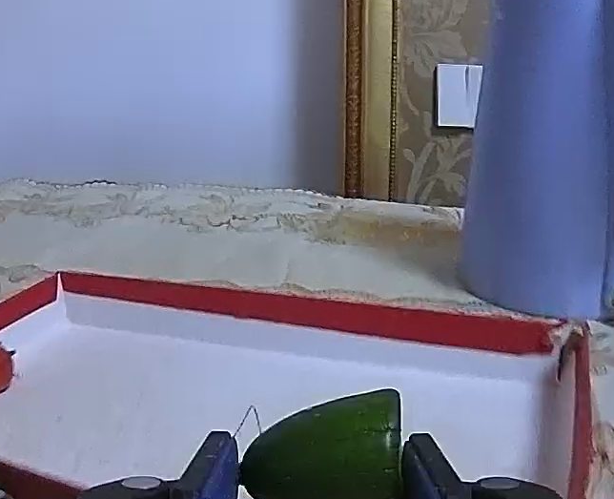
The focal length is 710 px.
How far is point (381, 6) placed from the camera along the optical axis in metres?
0.95

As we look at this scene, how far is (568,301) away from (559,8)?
19.5 cm

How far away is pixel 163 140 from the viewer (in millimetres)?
1123

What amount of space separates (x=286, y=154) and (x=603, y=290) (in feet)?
2.39

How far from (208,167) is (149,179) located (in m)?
0.10

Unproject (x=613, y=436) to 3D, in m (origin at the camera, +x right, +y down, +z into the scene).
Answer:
(0.147, 0.089, 0.312)

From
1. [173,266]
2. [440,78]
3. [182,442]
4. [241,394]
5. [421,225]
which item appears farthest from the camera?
[440,78]

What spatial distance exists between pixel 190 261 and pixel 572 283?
297 millimetres

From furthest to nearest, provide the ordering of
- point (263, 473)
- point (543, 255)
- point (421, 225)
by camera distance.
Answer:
point (421, 225) → point (543, 255) → point (263, 473)

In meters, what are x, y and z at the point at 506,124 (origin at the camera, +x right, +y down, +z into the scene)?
(0.133, -0.085, 0.461)

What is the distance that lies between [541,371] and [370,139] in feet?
2.23

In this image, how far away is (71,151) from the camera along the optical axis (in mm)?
1134

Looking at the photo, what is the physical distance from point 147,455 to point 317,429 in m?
0.20

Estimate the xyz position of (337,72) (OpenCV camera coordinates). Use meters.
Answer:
(0.046, -0.274, 1.078)

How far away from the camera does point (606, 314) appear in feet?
1.49

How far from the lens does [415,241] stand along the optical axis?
62.2 cm

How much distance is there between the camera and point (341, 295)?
0.50 m

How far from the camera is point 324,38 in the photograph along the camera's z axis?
106.8cm

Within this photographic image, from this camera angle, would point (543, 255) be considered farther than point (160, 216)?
No

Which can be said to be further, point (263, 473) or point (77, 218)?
point (77, 218)

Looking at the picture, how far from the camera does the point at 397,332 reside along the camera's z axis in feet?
1.25

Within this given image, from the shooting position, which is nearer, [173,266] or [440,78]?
[173,266]

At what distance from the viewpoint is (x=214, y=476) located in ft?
0.37
